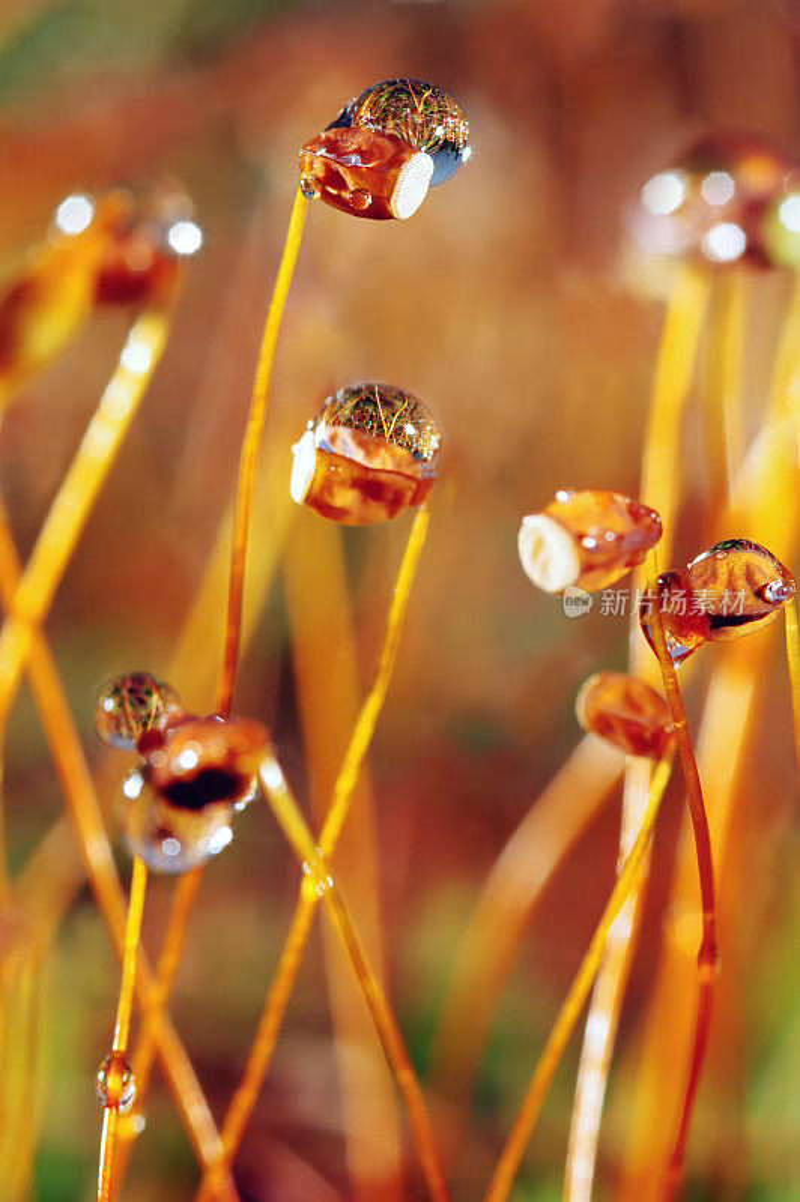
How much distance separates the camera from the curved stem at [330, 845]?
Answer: ~3.0 cm.
